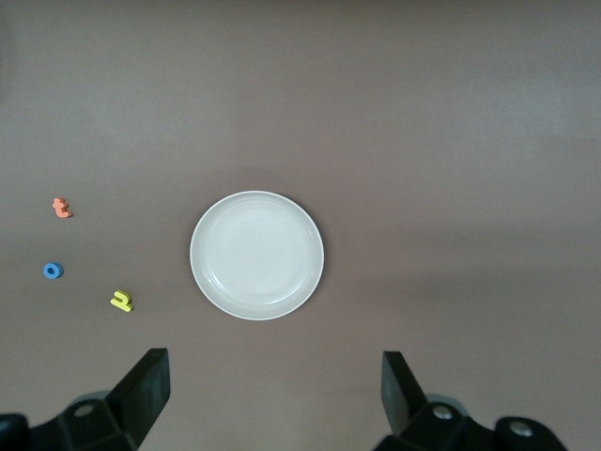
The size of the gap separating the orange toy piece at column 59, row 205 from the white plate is 19.2cm.
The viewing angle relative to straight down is 10 degrees.
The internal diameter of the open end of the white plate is 18.8cm.
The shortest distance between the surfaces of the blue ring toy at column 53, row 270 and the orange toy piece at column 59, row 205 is 7.3cm.
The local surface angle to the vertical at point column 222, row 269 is 86 degrees.
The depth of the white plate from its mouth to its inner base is 1.7cm.
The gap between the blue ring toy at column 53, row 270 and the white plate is 21.3cm.
